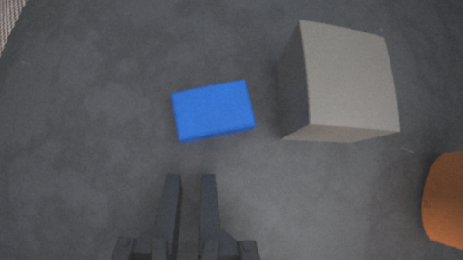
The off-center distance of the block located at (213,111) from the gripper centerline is 1.1 cm right.
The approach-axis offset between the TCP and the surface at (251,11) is 9.1 cm.
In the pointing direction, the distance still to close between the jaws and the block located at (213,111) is 2.1 cm.
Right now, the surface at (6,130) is 17.1 cm from the gripper tips.
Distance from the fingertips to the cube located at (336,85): 8.8 cm.
